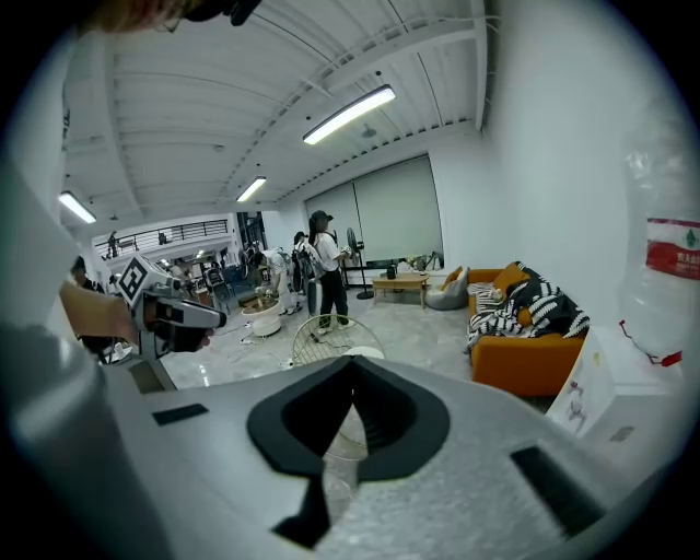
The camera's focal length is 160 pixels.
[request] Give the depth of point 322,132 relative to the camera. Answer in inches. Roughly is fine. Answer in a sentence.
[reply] The z-distance from the camera to point 322,132 is 62 in.
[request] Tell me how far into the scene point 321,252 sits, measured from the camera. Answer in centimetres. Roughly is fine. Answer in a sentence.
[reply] Looking through the camera, point 321,252 is about 196 cm away.
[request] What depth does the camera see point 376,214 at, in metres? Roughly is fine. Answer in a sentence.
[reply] The camera sees point 376,214 at a depth of 3.53 m.
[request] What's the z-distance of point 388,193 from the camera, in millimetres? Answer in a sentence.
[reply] The distance between the lens and point 388,193 is 3235 mm.
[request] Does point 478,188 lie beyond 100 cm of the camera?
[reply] yes
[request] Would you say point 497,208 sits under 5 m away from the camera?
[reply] yes
